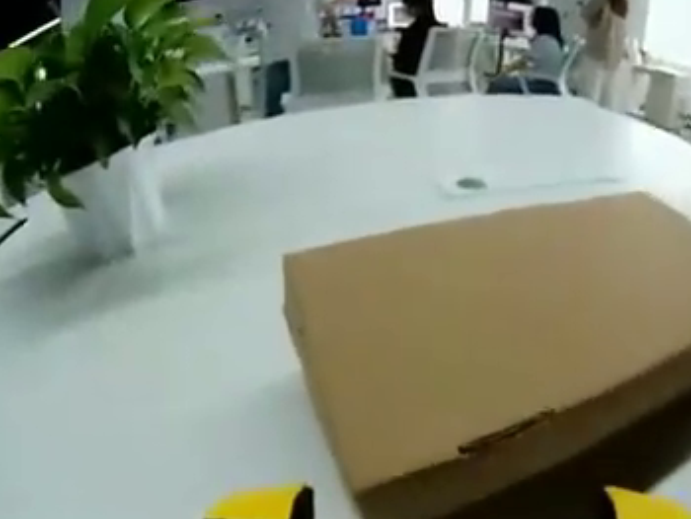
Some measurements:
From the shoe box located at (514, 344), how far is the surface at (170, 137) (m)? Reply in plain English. The distance from the shoe box located at (514, 344) to the surface at (170, 137) is 3.142 meters.
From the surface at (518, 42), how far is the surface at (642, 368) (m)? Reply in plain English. The distance from the surface at (518, 42) to the surface at (642, 368) is 3.790 meters.
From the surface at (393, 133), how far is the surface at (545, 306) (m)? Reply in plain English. The distance from the surface at (393, 133) to the surface at (545, 306) is 0.635 meters.
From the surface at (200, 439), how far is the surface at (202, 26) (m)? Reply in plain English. The distance from the surface at (200, 439) to the surface at (202, 26) is 0.505 meters.
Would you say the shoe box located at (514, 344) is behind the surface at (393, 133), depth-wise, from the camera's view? no
